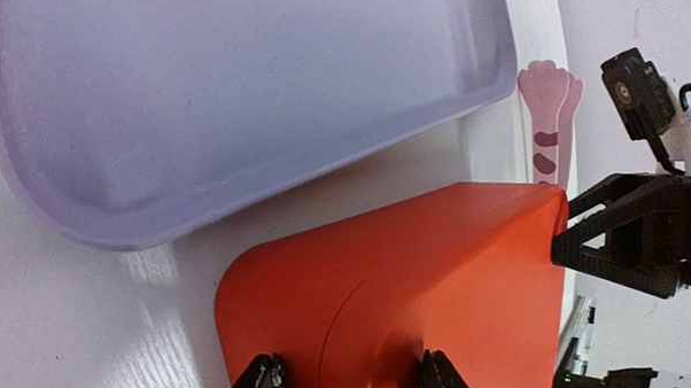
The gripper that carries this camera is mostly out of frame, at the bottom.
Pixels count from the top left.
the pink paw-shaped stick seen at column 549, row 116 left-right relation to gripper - right
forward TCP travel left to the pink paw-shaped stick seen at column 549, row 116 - 23.6 centimetres
